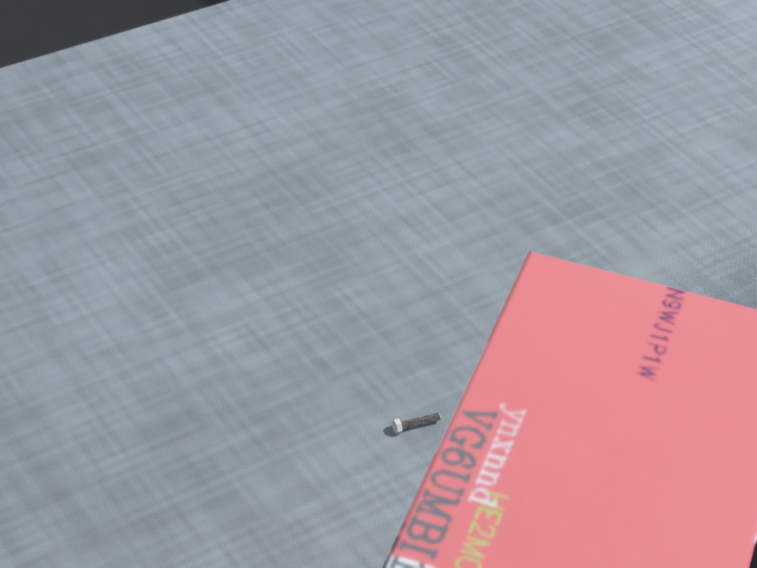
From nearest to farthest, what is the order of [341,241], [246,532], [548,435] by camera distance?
[548,435] < [246,532] < [341,241]

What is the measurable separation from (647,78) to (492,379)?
513 mm

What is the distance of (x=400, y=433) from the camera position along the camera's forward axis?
64.0cm

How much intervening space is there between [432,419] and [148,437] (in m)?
0.101

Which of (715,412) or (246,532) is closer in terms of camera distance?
(715,412)

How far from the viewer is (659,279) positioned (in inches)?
28.01

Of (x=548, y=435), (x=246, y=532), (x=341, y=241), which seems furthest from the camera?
(x=341, y=241)

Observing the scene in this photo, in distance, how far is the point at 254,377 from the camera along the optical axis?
65.8 centimetres

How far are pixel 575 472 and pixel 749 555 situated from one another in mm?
33

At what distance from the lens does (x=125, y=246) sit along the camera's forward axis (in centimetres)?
71.1

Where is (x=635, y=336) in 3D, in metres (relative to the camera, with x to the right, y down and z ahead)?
(0.049, 0.010, 0.340)

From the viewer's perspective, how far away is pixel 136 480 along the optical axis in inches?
24.27

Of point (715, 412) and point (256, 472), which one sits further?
point (256, 472)

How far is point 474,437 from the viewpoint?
0.318 m

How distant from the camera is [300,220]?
0.730 metres

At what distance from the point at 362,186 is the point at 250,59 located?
0.105 m

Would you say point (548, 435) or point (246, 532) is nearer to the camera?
point (548, 435)

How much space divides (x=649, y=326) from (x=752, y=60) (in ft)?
1.708

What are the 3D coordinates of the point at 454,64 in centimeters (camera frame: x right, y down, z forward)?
(3.5, -10.0, 82.1)

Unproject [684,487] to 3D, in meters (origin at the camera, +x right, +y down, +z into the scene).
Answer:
(0.053, 0.035, 0.311)

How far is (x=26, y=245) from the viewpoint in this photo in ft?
2.326

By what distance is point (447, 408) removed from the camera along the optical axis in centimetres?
65.0

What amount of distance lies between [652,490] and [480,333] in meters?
0.373
